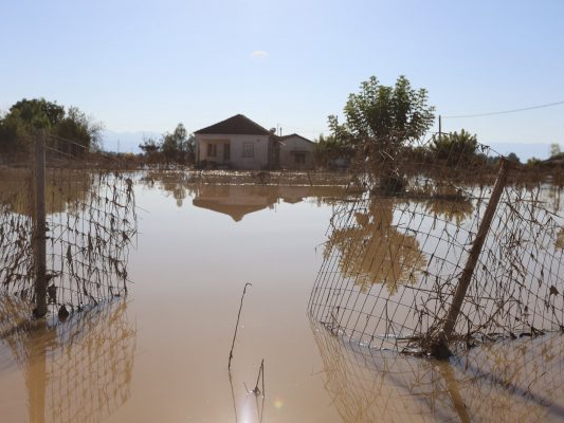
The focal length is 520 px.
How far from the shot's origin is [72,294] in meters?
6.60

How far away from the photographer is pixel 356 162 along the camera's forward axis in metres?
5.80

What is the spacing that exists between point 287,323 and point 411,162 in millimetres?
2239

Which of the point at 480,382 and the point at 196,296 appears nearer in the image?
the point at 480,382

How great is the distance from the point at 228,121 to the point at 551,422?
37.7 m

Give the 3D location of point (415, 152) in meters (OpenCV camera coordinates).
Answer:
(1.39, -0.61, 5.47)

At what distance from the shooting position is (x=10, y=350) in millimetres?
4891

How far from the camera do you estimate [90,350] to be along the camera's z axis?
5035 millimetres

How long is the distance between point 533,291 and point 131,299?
556 centimetres

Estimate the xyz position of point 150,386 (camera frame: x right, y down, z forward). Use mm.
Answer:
(-1090, 1455, 4332)

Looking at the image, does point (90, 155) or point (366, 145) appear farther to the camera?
point (90, 155)

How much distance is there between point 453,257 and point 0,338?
778 cm

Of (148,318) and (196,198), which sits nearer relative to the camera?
(148,318)

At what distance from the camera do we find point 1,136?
109 ft

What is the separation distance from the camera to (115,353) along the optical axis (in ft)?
16.3

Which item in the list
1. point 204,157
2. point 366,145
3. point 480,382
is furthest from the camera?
point 204,157

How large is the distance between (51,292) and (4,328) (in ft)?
1.86

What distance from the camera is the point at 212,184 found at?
2615cm

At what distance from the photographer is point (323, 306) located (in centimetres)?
663

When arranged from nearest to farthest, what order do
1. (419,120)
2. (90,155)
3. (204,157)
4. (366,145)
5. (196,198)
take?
(366,145)
(90,155)
(196,198)
(419,120)
(204,157)

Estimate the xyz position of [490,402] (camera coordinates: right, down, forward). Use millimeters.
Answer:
(1690, 1548, 4269)

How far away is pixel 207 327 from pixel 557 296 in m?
4.74

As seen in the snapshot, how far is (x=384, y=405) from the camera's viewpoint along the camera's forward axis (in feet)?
13.9
